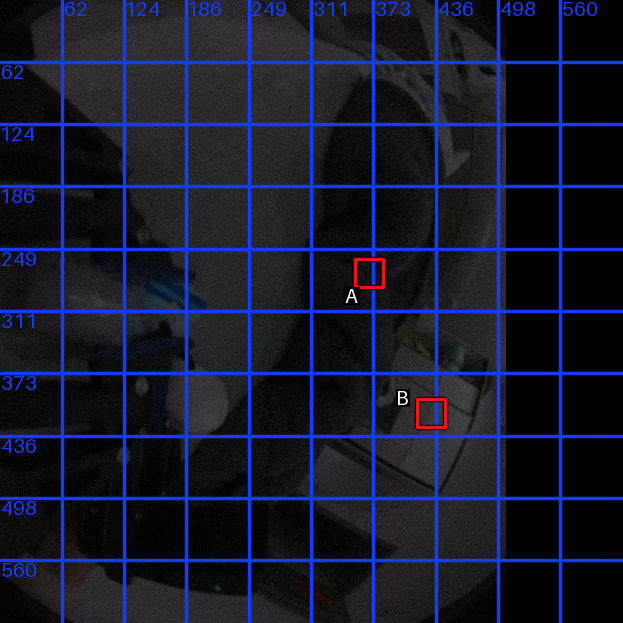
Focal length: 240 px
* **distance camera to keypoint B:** 152.3 cm.
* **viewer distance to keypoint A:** 30.8 cm.
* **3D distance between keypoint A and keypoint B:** 214.4 cm.
